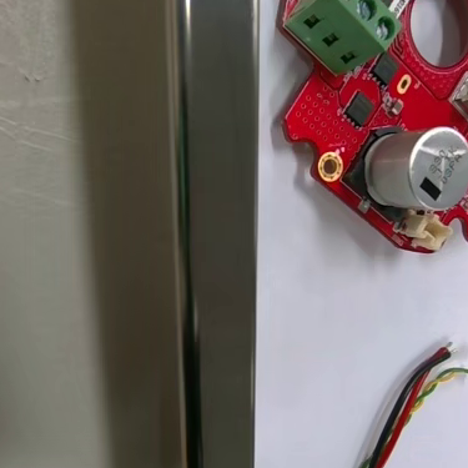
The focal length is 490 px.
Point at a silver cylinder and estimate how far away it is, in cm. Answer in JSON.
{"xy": [441, 166], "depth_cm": 9.2}
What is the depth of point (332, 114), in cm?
10.1
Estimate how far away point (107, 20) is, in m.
0.084
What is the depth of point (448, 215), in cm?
11.6
